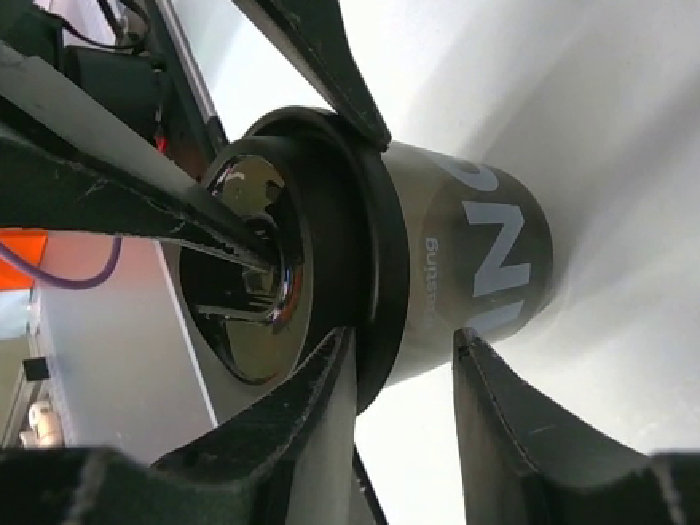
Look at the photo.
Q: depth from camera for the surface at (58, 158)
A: around 4.4 in
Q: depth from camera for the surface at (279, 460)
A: around 2.9 in
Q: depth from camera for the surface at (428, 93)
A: around 10.3 in
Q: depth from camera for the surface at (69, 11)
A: around 26.0 in
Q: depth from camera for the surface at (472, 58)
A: around 9.5 in
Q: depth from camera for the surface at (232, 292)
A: around 7.1 in
